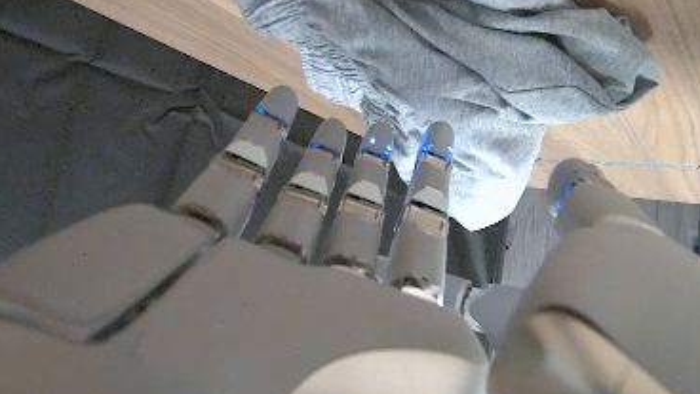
### Given the surface at 626,61 and the surface at 44,217, return the one farther from the camera.
The surface at 44,217.

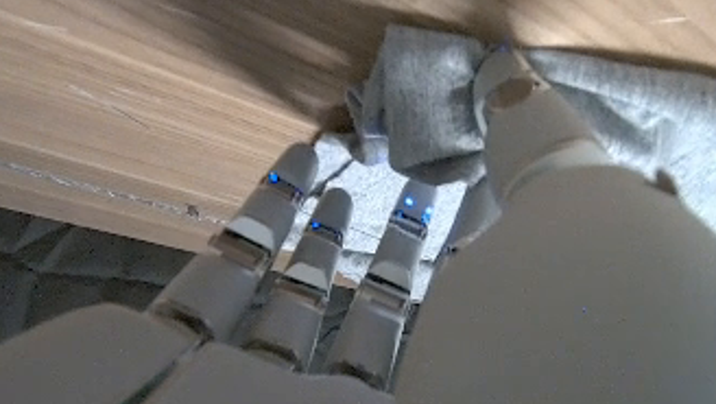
### Given the shorts seen at 422,92 and the surface at 16,293, return the one farther from the camera.
The surface at 16,293.

